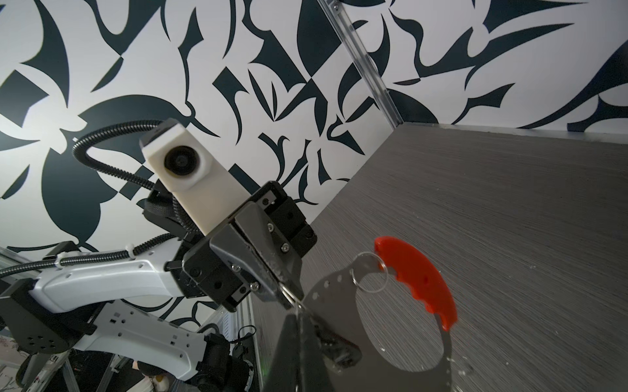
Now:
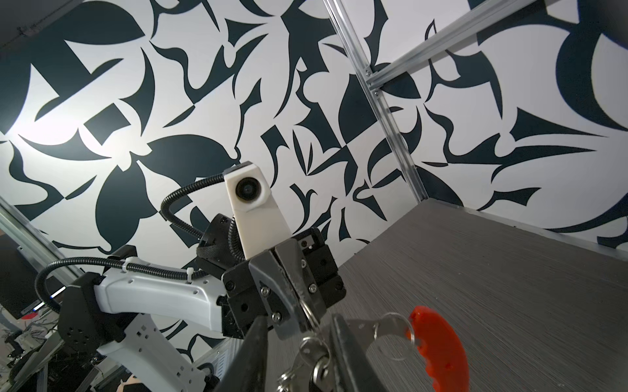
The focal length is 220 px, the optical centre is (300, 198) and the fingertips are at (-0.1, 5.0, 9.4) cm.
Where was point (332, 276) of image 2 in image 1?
[301, 226]
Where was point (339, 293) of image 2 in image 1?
[310, 240]
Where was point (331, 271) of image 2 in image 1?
[299, 221]
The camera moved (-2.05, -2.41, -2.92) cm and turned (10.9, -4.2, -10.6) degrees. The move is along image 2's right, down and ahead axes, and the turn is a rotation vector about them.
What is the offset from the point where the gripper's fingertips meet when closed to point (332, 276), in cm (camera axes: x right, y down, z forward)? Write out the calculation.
Match in image 1: (301, 226)
Lens distortion: small, but non-square pixels can throw off triangulation
Estimated depth: about 20.9 cm
Right of the camera: about 3.1 cm
Down from the camera: about 7.0 cm
From the fingertips = (right, down, depth) - fingertips = (3.1, 7.0, 20.9) - (-0.1, 5.0, 9.4) = (3.2, 2.0, 11.5) cm
Is that point where the fingertips would close? no
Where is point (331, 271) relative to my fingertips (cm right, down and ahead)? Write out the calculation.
Match in image 1: (299, 221)
Lens distortion: small, but non-square pixels can throw off triangulation
Estimated depth: about 21.2 cm
Right of the camera: about 3.1 cm
Down from the camera: about 6.6 cm
From the fingertips = (right, down, depth) - fingertips = (3.1, 6.6, 21.2) - (-0.1, 5.0, 9.4) = (3.2, 1.6, 11.8) cm
Is that point where the fingertips would close? no
